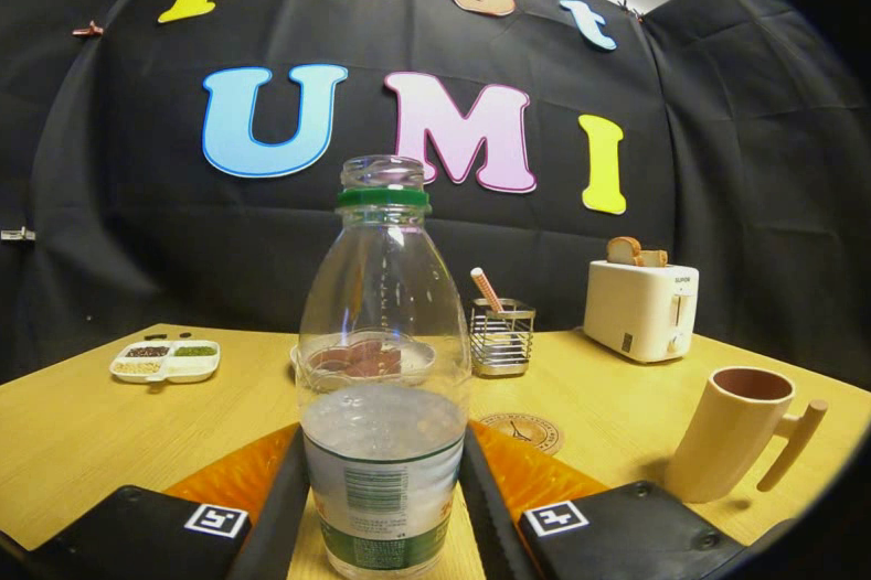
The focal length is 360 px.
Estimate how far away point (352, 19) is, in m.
0.63
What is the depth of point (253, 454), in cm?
10.8
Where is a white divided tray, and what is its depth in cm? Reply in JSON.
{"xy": [178, 368], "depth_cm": 37.2}
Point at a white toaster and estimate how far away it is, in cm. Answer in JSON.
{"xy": [639, 310], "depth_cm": 45.0}
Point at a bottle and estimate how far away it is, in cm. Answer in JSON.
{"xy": [384, 348], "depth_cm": 10.3}
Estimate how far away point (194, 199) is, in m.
0.61
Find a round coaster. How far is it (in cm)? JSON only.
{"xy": [531, 429], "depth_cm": 28.8}
